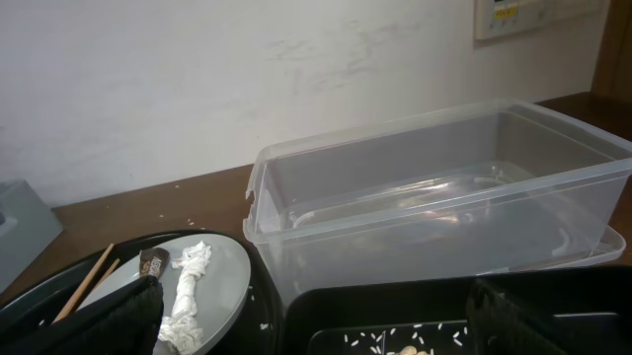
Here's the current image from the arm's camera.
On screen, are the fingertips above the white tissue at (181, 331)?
yes
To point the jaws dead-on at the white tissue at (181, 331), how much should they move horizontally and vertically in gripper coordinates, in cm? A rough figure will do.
12 to the left, 18 down
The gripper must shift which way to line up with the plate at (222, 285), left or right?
left
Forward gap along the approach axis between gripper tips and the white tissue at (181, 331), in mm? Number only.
137
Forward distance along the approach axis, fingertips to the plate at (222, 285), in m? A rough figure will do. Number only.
0.20
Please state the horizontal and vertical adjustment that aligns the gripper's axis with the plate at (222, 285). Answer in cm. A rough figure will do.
10 to the left, 19 down
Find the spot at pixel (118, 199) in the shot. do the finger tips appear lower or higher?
lower
